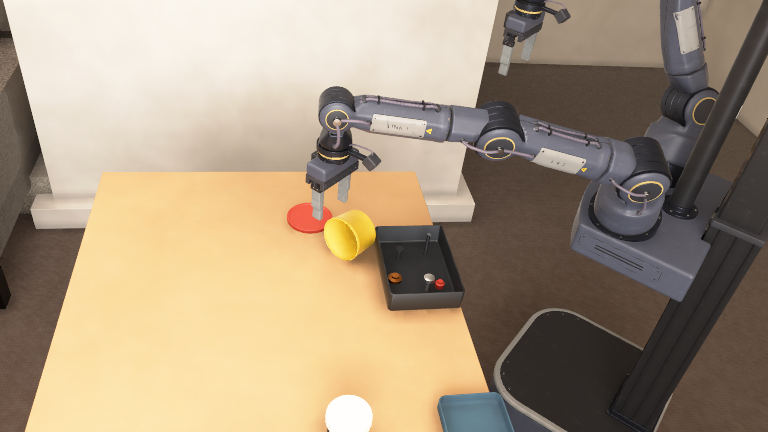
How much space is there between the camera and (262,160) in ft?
8.688

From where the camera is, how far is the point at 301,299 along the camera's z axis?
1359 millimetres

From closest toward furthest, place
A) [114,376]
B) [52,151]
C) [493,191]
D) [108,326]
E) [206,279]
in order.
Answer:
[114,376], [108,326], [206,279], [52,151], [493,191]

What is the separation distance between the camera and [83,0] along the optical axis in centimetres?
215.1

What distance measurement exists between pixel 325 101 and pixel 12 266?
1827 mm

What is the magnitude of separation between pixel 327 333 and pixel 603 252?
65.1cm

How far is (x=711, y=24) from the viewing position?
13.987ft

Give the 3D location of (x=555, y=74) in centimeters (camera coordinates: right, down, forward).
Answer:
(112.1, -92.5, 427.4)

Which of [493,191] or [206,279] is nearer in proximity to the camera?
[206,279]

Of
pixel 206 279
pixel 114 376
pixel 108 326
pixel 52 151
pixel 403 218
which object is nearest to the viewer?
pixel 114 376

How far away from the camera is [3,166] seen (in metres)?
2.253

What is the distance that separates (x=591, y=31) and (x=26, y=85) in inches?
132.79

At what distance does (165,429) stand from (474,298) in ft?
5.361

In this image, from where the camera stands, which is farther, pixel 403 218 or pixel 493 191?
pixel 493 191

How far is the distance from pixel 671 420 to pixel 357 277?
140.1cm

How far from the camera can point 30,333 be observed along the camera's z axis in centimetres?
220.0

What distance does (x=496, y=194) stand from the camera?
10.274 ft

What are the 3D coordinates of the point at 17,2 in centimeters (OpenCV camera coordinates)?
(-119.0, -69.3, 212.2)

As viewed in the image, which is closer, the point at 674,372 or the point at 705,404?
the point at 674,372

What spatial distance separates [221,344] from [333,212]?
473 millimetres

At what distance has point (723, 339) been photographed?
253.1 cm

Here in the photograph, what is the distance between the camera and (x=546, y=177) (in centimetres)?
329.6

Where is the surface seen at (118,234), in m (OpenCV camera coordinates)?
(-0.590, 0.041, 1.454)
